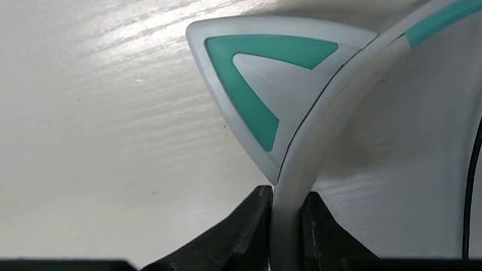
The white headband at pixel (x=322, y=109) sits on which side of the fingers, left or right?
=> right
